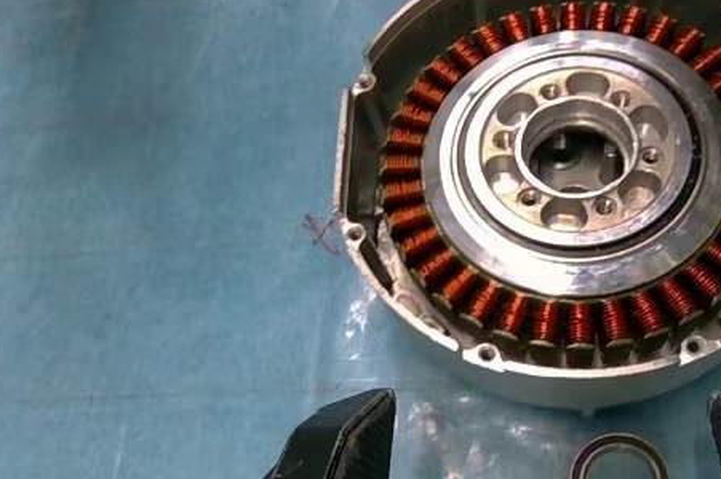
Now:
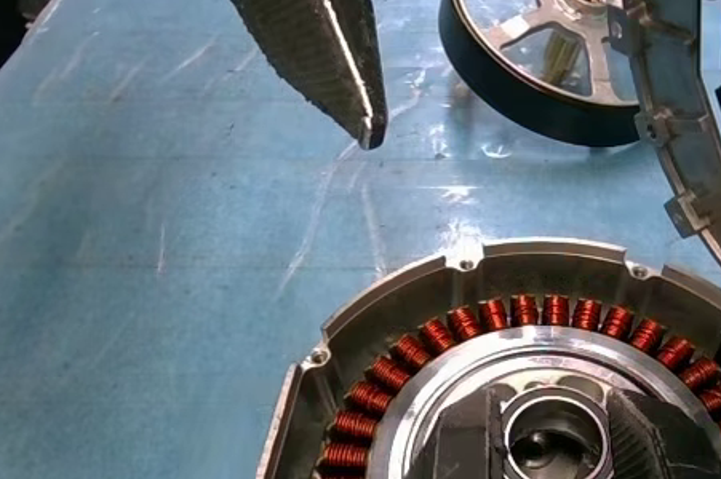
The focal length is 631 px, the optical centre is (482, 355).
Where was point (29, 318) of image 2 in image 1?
[123, 48]
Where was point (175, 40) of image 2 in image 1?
out of view
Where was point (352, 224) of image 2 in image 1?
out of view
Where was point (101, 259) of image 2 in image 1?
out of view
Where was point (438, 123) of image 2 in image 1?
out of view
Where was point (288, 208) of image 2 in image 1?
out of view
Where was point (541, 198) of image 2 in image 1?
out of view
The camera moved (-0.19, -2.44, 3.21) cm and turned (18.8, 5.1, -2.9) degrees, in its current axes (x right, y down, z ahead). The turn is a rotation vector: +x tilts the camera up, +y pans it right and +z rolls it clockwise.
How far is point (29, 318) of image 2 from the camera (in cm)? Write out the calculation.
Same point in image 1: (123, 48)
Lens distortion: too large to triangulate
Depth ≈ 15.9 cm
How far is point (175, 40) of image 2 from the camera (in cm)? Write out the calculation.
Same point in image 1: out of view, so can't triangulate
Depth ≈ 23.8 cm
